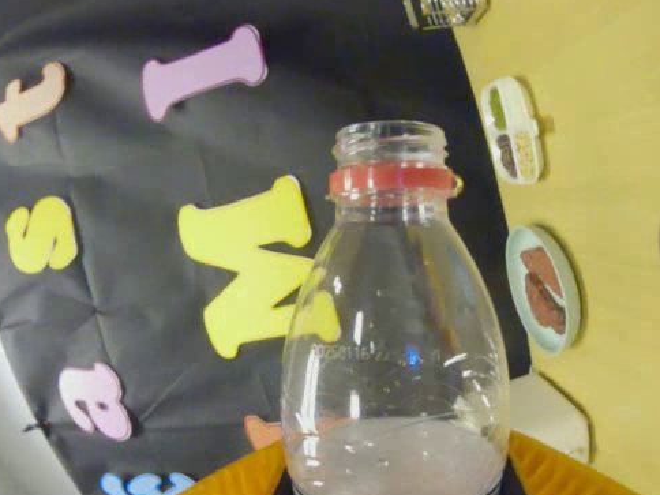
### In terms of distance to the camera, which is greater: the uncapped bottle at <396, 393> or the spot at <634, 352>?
spot at <634, 352>

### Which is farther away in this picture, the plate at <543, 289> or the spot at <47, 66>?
spot at <47, 66>

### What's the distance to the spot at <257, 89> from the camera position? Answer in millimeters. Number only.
841

